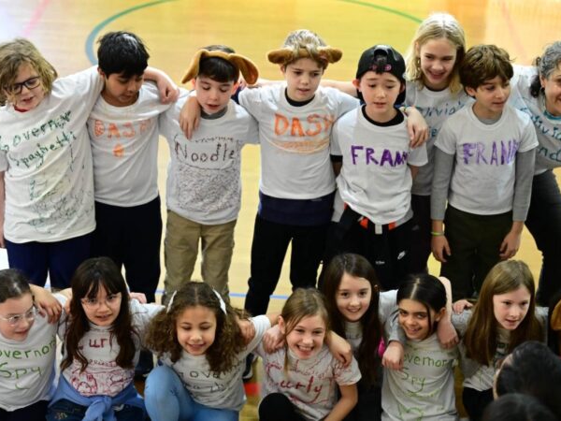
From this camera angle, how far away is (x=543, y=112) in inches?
146

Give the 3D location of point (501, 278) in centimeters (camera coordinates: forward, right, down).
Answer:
(325, 81, 25)

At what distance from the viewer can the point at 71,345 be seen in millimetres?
3274

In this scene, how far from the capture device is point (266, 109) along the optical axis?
3.60 meters

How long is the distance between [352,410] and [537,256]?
6.07ft

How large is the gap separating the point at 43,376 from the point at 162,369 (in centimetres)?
46

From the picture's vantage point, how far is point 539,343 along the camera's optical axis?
2.57 metres

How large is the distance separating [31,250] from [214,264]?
2.55 feet

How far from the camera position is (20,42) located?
11.3 ft

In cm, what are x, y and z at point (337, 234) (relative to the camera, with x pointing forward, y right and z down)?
(365, 23, 10)

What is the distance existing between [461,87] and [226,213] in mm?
1114

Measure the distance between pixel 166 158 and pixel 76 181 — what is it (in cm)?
191

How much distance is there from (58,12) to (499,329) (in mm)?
5713

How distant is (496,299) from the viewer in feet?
10.7

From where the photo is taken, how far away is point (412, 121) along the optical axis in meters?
3.52

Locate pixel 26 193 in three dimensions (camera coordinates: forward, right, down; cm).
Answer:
(353, -103, -7)

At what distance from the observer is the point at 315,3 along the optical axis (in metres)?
8.46

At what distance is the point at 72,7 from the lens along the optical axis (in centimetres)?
798
